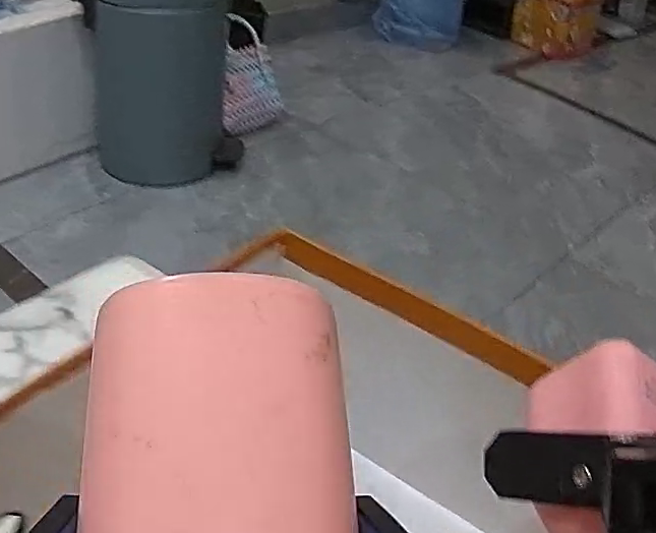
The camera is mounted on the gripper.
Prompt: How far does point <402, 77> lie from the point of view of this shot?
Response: About 2.04 meters

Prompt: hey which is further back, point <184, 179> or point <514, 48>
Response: Point <514, 48>

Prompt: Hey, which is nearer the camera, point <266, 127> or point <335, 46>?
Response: Point <266, 127>

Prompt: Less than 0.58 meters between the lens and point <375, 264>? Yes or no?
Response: No

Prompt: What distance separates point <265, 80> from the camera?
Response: About 1.62 meters

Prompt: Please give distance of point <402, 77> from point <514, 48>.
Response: About 0.63 meters

